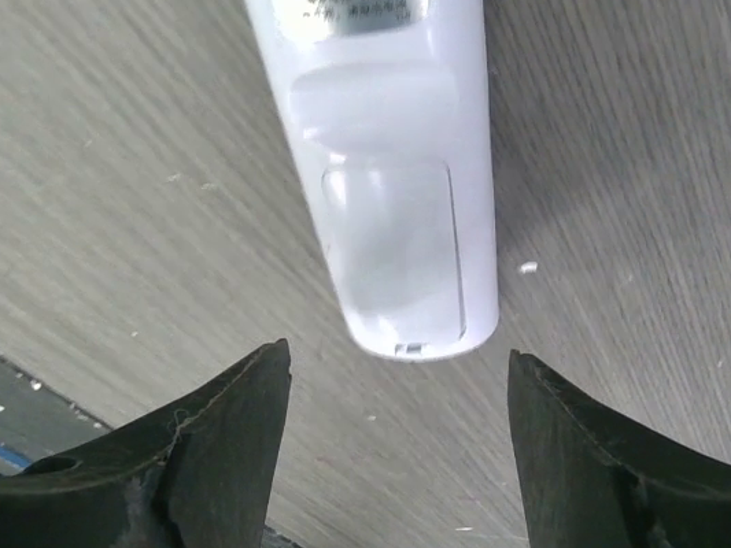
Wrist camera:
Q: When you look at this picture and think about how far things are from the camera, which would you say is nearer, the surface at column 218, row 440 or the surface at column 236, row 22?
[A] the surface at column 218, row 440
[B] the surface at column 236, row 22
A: A
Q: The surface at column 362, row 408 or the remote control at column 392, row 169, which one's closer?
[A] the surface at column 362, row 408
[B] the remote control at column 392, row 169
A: B
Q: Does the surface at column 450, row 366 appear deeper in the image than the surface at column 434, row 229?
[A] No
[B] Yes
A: B
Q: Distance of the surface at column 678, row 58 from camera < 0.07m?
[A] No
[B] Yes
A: A
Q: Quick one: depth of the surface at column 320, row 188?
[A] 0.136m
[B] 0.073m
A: A
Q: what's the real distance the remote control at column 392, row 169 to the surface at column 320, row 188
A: 0.019m
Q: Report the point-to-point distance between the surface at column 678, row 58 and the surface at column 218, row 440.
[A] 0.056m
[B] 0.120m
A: B
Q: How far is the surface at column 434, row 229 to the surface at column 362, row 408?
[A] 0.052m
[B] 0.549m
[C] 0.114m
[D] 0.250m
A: C
